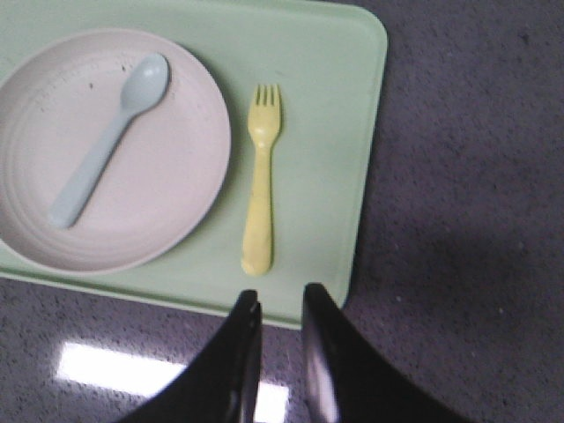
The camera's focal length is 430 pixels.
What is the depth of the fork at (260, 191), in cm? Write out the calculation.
Actual span ≈ 15.4 cm
Opposite edges: (257, 275), (265, 86)
Apparent span = sqrt((265 - 257)^2 + (275 - 86)^2) = 189 px
Depth = focal length * actual span / apparent span = 430 * 15.4 / 189 = 35.0 cm
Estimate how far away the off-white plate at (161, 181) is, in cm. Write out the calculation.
Actual span ≈ 19.0 cm
Opposite edges: (115, 29), (115, 270)
Apparent span = 270 - 29 = 241 px
Depth = focal length * actual span / apparent span = 430 * 19.0 / 241 = 33.9 cm
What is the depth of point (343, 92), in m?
0.355
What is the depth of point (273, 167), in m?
0.344
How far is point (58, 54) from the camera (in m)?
0.352
